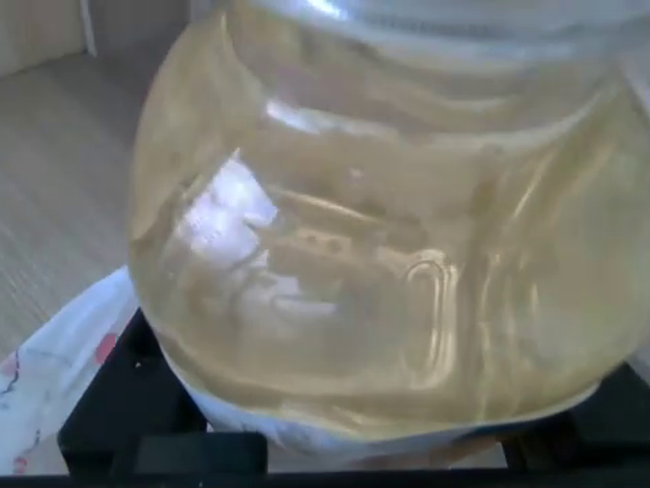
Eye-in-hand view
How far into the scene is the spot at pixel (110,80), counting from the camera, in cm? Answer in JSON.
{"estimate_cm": 49.6}

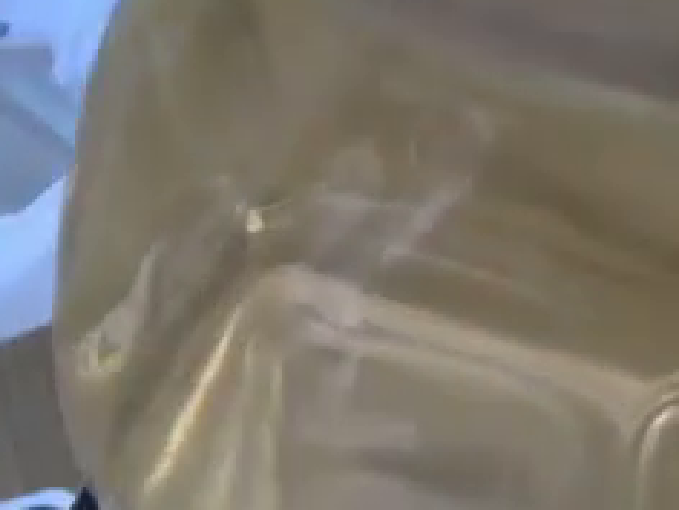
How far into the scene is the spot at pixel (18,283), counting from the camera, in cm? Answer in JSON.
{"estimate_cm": 26.2}

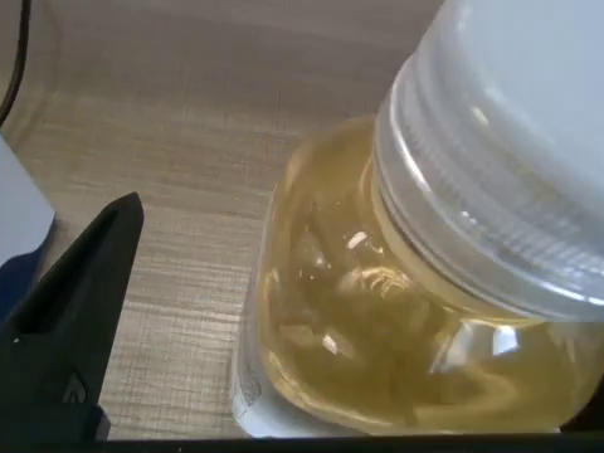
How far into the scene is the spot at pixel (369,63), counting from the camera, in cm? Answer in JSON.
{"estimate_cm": 32.3}

